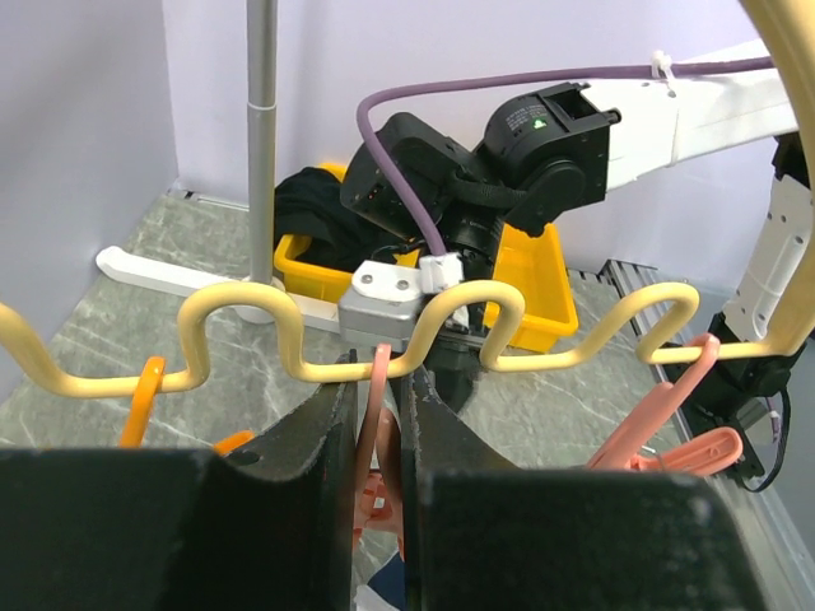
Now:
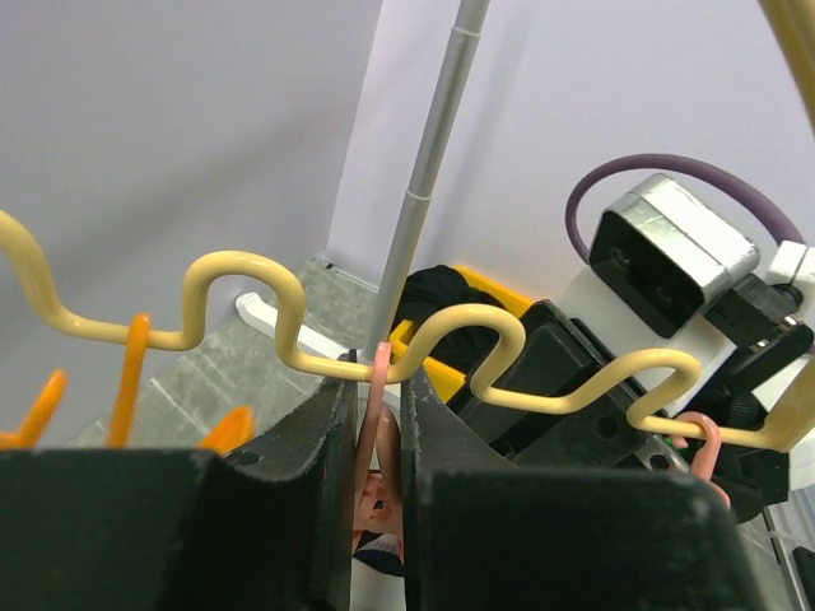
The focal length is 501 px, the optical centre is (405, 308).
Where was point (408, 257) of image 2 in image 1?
[270, 169]
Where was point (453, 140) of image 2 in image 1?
[284, 27]
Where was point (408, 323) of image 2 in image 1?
[289, 238]
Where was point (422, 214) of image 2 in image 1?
[271, 124]
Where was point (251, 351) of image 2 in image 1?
[132, 309]
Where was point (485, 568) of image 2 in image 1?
on the gripper
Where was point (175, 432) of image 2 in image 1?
[78, 414]
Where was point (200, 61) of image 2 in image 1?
out of view
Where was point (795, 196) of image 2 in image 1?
[621, 31]
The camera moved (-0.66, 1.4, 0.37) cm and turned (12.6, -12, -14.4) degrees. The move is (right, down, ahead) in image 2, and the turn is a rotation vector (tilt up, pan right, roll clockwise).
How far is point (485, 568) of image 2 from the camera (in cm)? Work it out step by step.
Same point in image 1: it moves with the camera, so can't triangulate
Depth by eye ≈ 3.0 cm
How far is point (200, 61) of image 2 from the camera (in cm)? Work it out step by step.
Same point in image 1: out of view, so can't triangulate
Depth by eye ≈ 41.0 cm
